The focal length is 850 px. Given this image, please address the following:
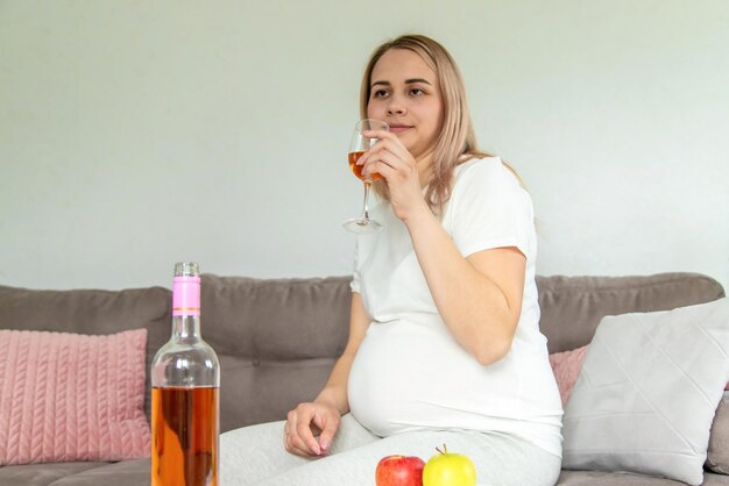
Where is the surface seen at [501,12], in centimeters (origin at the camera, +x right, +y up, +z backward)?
(43, 72, -266)

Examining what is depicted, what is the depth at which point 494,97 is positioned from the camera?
8.68ft

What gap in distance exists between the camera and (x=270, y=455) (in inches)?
61.1

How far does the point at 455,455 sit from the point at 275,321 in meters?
1.45

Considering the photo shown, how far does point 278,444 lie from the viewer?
1.58m

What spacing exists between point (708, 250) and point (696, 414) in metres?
0.98

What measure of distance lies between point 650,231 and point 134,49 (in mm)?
1801

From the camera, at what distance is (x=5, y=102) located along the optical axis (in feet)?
9.89

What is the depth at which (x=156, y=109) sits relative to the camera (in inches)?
114

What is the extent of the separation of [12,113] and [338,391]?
1.89 meters

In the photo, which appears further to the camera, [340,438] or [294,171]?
[294,171]

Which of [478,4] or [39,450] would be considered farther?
[478,4]

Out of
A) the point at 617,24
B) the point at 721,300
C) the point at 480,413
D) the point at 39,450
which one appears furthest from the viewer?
the point at 617,24

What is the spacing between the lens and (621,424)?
5.62ft

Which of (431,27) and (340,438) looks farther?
(431,27)

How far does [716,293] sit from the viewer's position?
2158 mm

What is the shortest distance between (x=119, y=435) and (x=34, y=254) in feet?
3.24

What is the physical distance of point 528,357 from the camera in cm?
154

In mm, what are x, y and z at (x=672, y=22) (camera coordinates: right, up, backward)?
(920, 659, -2553)

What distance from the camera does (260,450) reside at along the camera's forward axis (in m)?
1.55

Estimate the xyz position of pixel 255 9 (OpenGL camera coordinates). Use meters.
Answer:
(-0.36, 0.78, -2.86)

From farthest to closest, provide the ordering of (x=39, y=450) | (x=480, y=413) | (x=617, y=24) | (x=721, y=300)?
(x=617, y=24) > (x=39, y=450) > (x=721, y=300) > (x=480, y=413)

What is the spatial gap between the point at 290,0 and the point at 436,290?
5.50 feet
